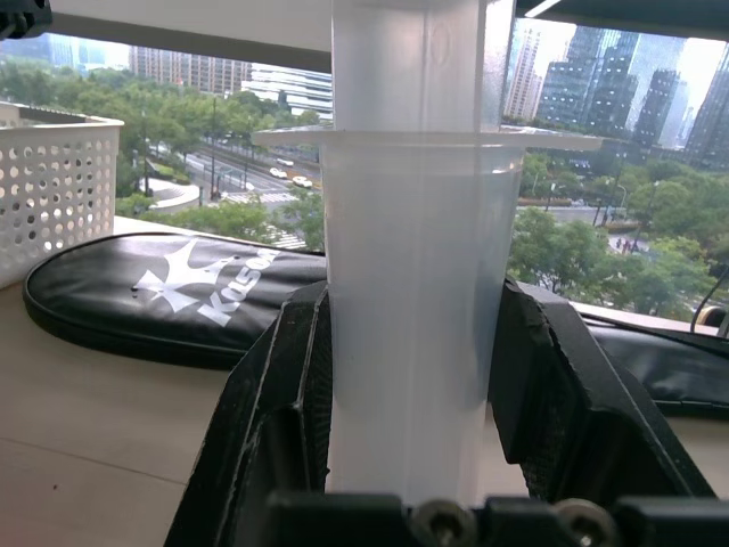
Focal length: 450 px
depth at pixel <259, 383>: 6.5 centimeters
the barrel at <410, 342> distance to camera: 8.4 centimeters
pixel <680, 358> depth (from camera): 35.3 centimeters
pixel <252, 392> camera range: 6.3 centimeters
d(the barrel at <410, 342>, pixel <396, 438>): 2.1 centimeters
